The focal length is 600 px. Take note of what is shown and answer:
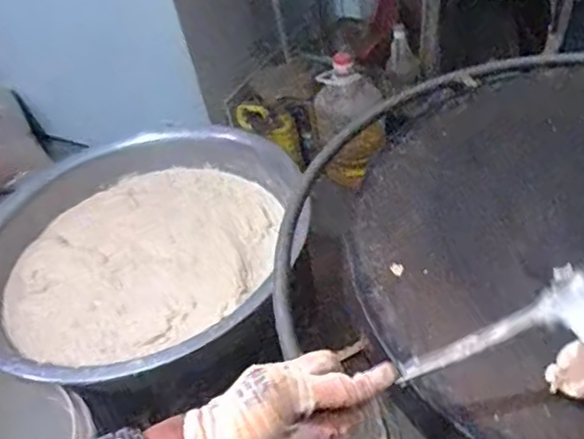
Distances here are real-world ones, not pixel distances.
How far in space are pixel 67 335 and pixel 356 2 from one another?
1159mm

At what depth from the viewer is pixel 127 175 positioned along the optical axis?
1187 millimetres

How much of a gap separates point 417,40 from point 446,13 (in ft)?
0.287

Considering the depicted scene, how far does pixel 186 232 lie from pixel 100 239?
0.151 metres

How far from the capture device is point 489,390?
19.83 inches

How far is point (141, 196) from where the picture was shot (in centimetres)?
116.6

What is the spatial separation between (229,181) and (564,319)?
32.95 inches

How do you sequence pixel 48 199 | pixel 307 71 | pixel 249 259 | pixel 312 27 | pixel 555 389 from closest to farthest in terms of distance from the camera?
1. pixel 555 389
2. pixel 249 259
3. pixel 48 199
4. pixel 307 71
5. pixel 312 27

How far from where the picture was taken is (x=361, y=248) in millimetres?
652

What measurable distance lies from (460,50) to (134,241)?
83.8 centimetres

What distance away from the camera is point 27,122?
6.210 feet

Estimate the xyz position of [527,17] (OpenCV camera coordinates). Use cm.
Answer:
(52.5, -45.0, 131.1)

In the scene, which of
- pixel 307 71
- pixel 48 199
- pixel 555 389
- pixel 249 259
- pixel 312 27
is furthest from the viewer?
pixel 312 27

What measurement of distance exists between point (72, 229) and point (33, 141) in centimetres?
89.2

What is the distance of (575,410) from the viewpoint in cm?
48.3

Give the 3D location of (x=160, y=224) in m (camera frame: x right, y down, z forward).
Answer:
(-0.239, 0.010, 1.146)

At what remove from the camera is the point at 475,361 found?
1.691 feet

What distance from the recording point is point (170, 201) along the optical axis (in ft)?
3.810

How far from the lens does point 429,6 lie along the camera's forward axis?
4.394ft

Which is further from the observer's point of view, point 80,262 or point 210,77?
point 210,77

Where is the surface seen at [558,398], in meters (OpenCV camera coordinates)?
(0.228, 0.153, 0.491)

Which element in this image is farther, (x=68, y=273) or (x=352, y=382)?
(x=68, y=273)
